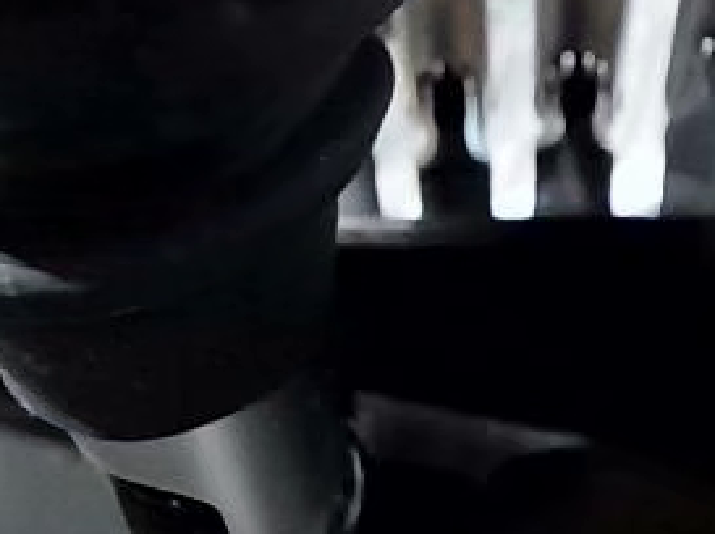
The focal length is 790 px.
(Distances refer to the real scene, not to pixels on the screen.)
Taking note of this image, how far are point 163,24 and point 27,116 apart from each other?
0.012m

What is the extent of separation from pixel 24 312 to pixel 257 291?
1.9cm

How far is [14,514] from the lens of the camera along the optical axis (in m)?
0.160

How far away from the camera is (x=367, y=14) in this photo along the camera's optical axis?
66 millimetres

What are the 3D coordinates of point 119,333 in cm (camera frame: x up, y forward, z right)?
(-0.5, 7.1, -2.0)

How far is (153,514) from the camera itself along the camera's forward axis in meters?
0.098

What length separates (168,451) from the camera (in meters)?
0.087

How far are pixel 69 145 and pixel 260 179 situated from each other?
0.050 ft

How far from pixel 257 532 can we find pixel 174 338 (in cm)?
3.8

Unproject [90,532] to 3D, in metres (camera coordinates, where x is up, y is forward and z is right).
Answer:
(-0.045, 0.150, -0.045)

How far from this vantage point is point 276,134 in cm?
6.8

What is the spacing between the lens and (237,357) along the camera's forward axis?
0.262 ft

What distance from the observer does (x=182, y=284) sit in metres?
0.068

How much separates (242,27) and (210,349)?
0.032 m

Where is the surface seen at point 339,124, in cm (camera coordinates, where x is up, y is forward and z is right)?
(1.3, 7.2, -0.2)

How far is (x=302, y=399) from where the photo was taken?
0.306 ft

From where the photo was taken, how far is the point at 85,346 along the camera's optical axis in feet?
0.235
